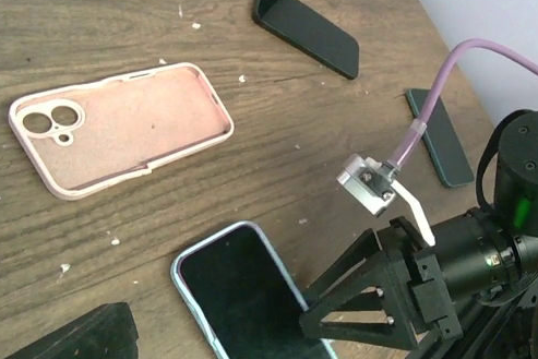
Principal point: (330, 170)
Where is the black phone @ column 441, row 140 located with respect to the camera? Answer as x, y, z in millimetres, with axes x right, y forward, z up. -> (151, 585, 42)
